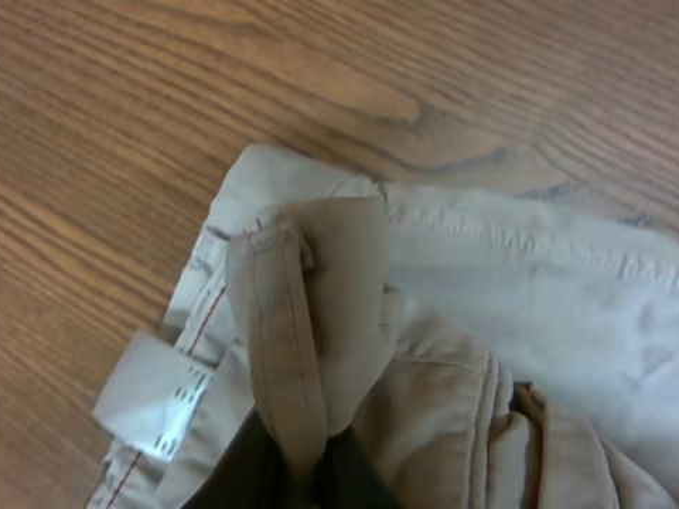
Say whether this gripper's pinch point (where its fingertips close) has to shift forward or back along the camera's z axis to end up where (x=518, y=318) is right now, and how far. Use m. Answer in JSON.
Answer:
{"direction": "forward", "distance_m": 0.091}

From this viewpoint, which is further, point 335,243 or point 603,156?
point 603,156

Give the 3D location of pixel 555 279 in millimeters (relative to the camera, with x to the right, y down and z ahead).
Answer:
(81, 9, 182)

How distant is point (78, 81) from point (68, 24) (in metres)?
0.028

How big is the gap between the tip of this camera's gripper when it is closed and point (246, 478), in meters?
0.035

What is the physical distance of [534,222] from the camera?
0.184m

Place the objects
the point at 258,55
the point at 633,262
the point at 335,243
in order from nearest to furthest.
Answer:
the point at 335,243, the point at 633,262, the point at 258,55

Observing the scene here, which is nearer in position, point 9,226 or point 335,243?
point 335,243

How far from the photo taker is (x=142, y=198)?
0.682 ft

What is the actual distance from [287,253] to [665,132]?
183 millimetres

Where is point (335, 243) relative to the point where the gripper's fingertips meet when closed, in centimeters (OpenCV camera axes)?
(0.8, -3.6, 0.2)

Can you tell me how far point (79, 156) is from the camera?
210 millimetres

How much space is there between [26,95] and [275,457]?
0.229m

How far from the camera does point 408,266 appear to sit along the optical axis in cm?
19.0

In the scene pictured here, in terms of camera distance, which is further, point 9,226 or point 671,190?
point 9,226

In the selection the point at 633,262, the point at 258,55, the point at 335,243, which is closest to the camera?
the point at 335,243

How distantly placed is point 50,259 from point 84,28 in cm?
11.3

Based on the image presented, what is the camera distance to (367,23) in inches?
7.89

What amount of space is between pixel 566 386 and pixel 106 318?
0.655 ft

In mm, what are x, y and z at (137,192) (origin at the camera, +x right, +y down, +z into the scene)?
(-95, -29, 208)

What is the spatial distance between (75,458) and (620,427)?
0.774 feet

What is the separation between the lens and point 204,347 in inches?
6.57

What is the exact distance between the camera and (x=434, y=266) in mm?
188

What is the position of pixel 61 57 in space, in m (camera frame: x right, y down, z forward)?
(-0.135, -0.096, 0.211)

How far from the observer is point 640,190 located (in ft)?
0.634

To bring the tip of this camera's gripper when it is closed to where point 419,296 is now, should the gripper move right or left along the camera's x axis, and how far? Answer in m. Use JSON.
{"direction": "right", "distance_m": 0.041}

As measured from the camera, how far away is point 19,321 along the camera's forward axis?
0.213 m
